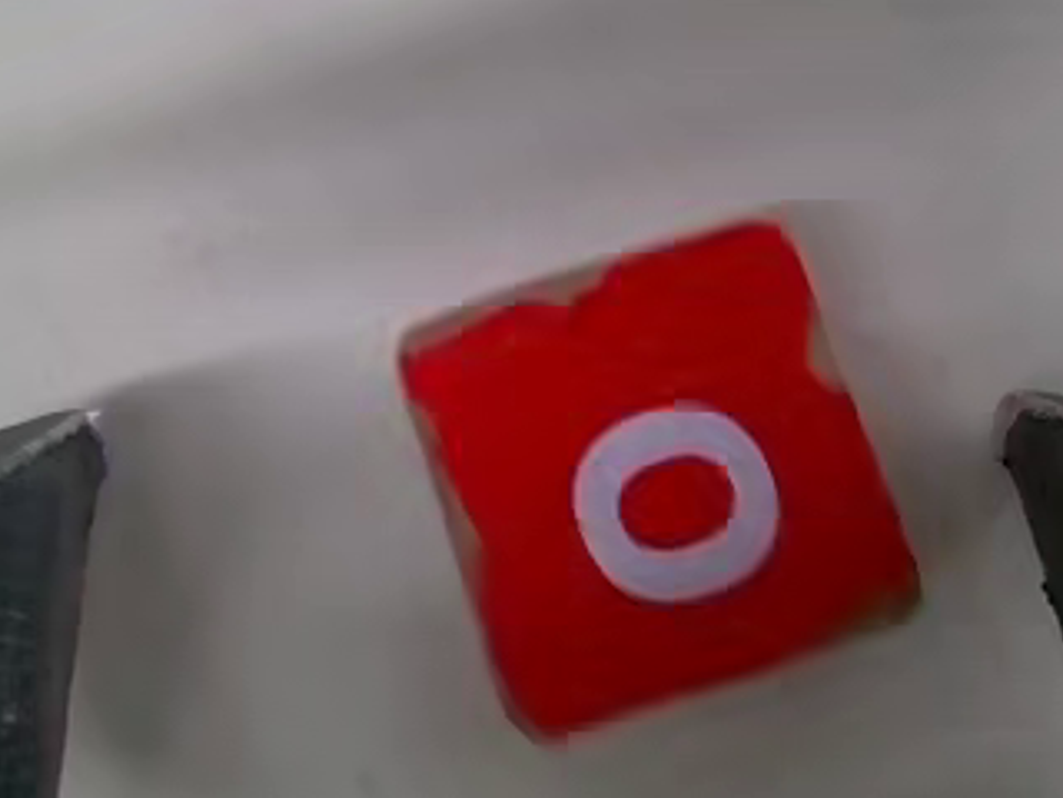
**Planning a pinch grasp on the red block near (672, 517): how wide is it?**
3.2 cm

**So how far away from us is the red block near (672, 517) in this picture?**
9.7 cm

